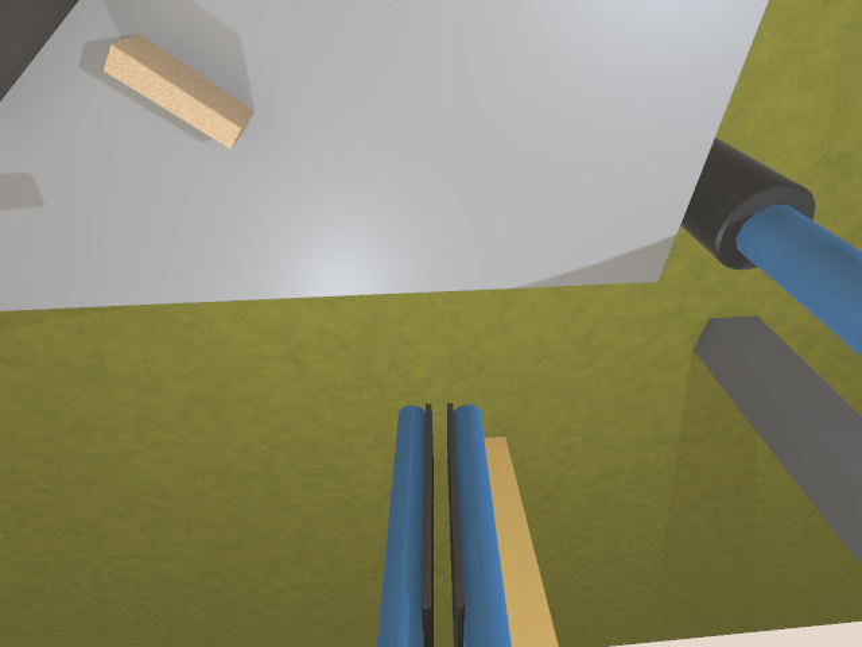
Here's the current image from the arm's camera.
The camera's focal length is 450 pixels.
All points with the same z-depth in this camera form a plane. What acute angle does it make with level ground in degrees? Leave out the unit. 40
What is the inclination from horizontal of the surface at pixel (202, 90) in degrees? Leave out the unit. 90
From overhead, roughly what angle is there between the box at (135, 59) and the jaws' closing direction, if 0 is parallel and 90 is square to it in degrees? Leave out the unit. 40
